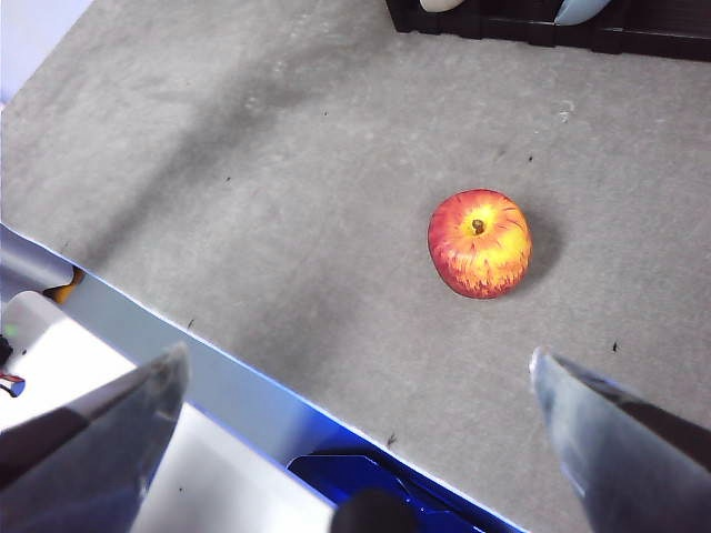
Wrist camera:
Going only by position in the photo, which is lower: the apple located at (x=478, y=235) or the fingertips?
The fingertips are lower in the photo.
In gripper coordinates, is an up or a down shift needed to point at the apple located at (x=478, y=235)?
Move down.
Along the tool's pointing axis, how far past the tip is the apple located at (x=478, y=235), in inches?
Approx. 7.9 in.
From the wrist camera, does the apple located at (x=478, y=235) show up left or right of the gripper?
That's right.
